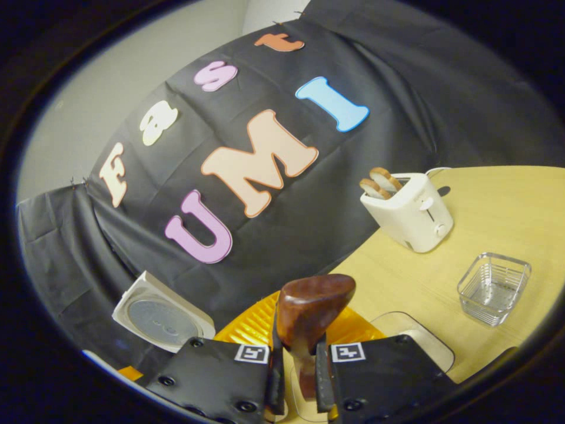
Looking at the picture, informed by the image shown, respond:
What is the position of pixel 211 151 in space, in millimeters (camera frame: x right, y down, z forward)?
(-281, -269, 668)

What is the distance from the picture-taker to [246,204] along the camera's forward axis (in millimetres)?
683

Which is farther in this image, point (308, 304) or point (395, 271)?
point (395, 271)

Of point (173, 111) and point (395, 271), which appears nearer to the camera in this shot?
point (395, 271)

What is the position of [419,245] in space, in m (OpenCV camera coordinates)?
(0.305, 0.085, 0.335)

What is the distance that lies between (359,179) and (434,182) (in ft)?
1.047

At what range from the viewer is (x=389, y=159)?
59.8cm

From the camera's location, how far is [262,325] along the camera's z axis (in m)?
0.087

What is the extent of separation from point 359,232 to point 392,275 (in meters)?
0.298

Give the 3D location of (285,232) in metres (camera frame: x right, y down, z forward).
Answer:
(0.012, 0.085, 0.692)

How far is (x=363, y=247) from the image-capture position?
0.614m

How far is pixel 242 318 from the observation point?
0.095m

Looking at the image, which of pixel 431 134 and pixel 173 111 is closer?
pixel 431 134

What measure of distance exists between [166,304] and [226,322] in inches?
21.06

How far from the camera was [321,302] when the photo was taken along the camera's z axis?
0.062m

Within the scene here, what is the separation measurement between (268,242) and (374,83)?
87.9 cm

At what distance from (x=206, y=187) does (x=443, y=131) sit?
108.0 cm

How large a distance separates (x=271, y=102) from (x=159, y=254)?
0.860 meters

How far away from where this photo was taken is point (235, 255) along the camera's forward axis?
706 millimetres

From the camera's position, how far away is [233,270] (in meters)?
0.710

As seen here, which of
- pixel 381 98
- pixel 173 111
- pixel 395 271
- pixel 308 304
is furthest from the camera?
pixel 173 111

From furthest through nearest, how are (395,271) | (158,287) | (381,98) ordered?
(381,98)
(395,271)
(158,287)

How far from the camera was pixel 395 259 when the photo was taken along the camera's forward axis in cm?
43.0
